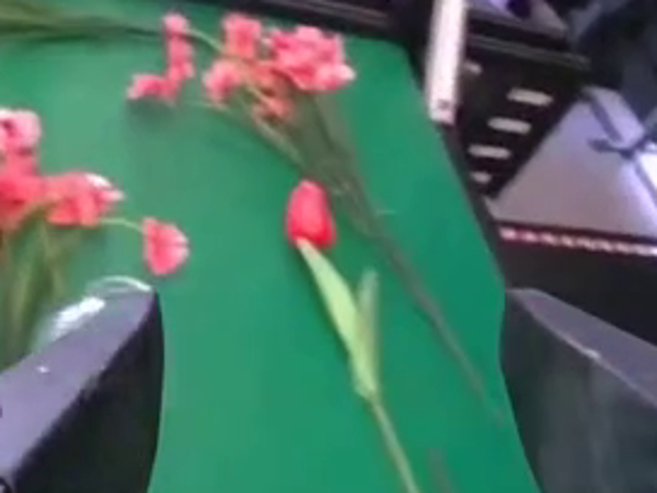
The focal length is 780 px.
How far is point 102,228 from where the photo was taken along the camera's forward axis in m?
0.48

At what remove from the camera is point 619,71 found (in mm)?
891

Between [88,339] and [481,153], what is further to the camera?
[481,153]

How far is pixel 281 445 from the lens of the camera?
442 millimetres

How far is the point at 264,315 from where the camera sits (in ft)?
1.62

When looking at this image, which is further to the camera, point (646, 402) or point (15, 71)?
point (15, 71)

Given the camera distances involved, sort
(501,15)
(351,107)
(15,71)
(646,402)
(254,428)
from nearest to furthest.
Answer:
1. (646,402)
2. (254,428)
3. (15,71)
4. (351,107)
5. (501,15)

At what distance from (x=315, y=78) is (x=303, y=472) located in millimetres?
335

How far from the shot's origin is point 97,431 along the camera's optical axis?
0.08 meters

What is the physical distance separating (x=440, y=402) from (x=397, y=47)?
39.9cm

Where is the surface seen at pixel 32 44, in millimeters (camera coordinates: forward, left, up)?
(568, 225, 153)

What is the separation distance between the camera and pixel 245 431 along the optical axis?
0.44 metres

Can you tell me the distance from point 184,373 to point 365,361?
11.4 centimetres

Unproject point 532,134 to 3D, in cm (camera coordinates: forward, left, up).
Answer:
(91.5, -23.2, 13.0)

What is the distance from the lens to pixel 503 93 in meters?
0.85

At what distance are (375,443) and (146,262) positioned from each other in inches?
6.91

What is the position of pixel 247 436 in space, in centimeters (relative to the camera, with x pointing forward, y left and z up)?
(43.7, 4.6, -10.4)

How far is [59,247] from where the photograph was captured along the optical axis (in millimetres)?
455

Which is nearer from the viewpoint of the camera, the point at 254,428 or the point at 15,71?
the point at 254,428

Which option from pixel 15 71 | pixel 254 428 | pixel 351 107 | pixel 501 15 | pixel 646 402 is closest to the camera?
pixel 646 402

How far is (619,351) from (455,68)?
672 mm

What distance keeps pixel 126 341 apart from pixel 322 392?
0.40 m

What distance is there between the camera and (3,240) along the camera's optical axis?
441 mm
